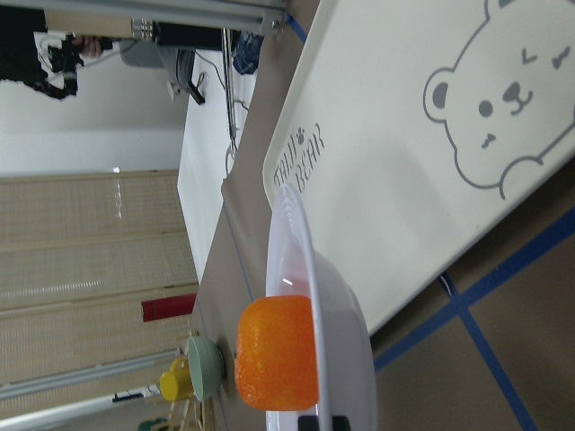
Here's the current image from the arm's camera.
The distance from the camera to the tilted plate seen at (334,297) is 17.9 cm.
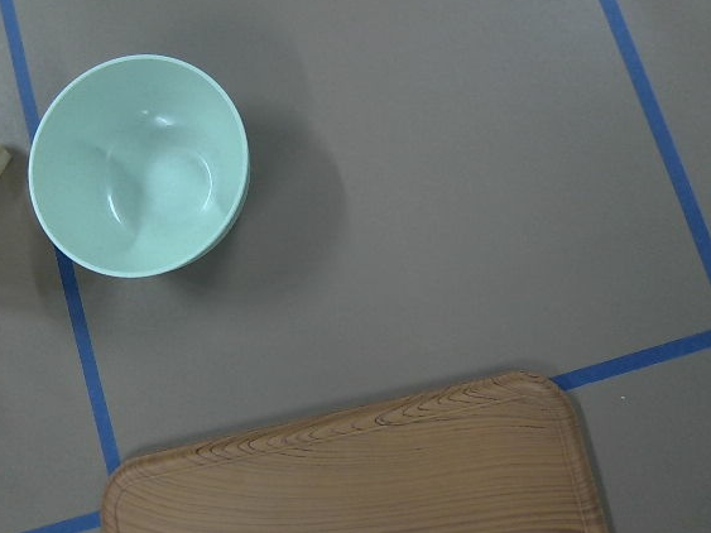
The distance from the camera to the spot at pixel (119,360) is 39.1 cm.
